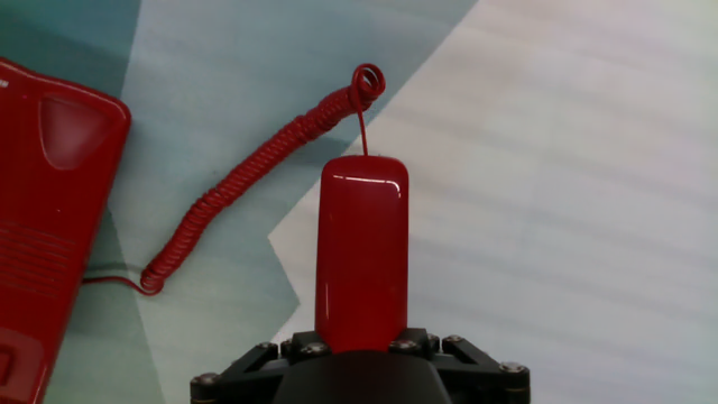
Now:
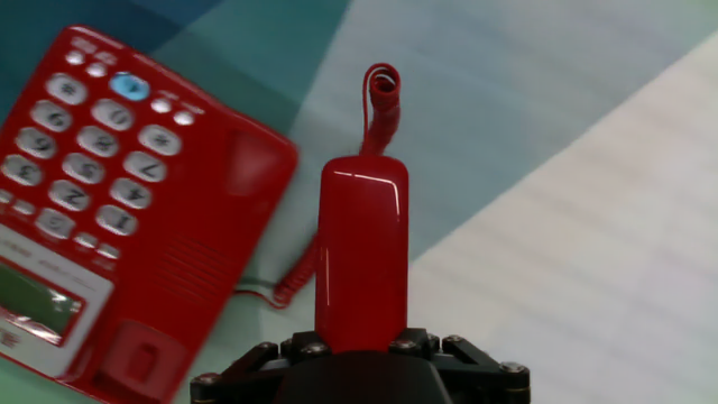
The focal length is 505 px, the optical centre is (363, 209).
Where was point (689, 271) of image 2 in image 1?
[550, 265]
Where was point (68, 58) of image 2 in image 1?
out of view
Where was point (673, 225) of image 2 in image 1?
[531, 215]
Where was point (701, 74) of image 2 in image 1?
[558, 53]
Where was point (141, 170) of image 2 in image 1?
out of view
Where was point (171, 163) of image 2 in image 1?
out of view
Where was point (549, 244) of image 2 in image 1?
hidden
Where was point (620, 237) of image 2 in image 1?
[474, 227]
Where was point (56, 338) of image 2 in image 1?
out of view
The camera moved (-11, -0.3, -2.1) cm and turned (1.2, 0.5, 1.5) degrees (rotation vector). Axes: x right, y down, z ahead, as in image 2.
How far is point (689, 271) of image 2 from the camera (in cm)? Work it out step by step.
Same point in image 1: (550, 265)
Lens distortion: small
With the camera's turn undone = (550, 265) rotated by (-1.2, -0.5, -1.5) degrees = (547, 271)
Disparity in x = 547 - 689 = -142 px
Pixels from centre = 547 - 363 = 184 px
Depth = (focal length * move right - pixels from centre * move ahead) / disparity = (505 * (-11) - 184 * (-2.1)) / (-142) = (-5555 - (-386.4)) / (-142) = -5168.6 / (-142) = 36.4 cm
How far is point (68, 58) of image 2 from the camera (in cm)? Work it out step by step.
Same point in image 1: out of view, so can't triangulate
Estimated depth ≈ 30.0 cm
